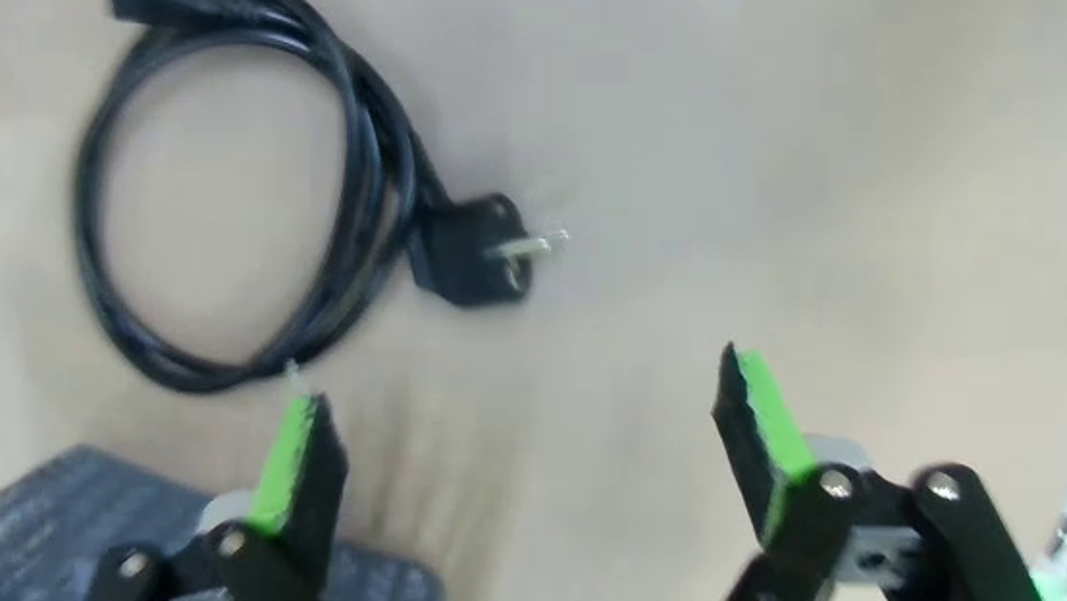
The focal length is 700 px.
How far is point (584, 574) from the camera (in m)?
0.276
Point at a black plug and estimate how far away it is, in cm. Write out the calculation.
Position in the image: (470, 247)
Edges: (419, 216), (530, 281)
Size in the image = √((530 − 419)² + (281 − 216)²) = 129 px
Actual size ≈ 4.4 cm
Distance = focal length × actual size / size in the image = 700 × 4.4 / 129 = 23.9 cm
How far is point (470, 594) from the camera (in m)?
0.280
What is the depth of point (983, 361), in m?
0.257
